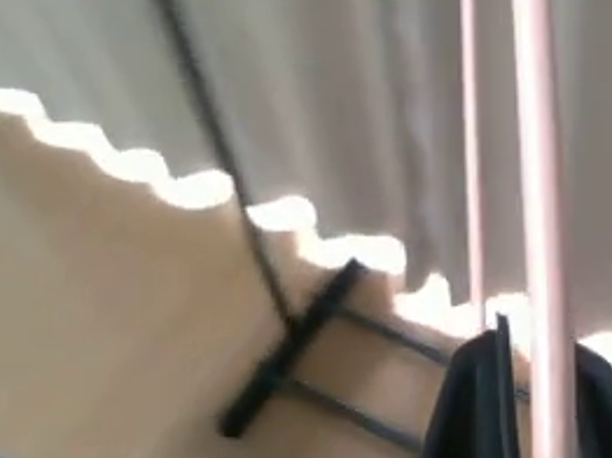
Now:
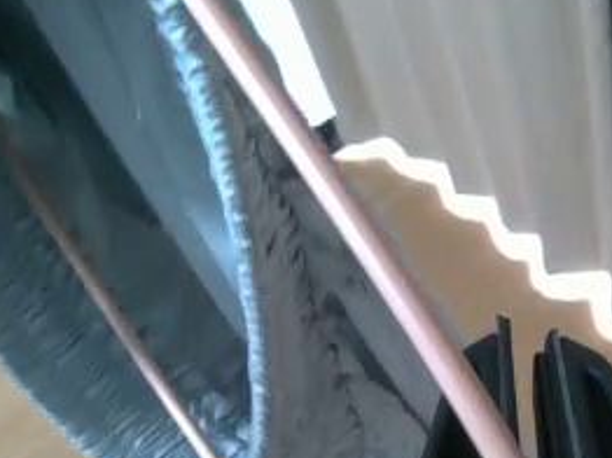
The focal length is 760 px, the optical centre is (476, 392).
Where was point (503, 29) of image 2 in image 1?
out of view
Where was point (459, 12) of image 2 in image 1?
out of view
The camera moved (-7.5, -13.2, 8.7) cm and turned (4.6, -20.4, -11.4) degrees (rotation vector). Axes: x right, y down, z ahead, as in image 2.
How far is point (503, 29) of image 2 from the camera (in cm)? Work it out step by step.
In image 1: out of view, so can't triangulate
Depth by eye ≈ 110.3 cm
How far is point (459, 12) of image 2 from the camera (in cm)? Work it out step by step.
In image 1: out of view, so can't triangulate
Depth by eye ≈ 114.7 cm
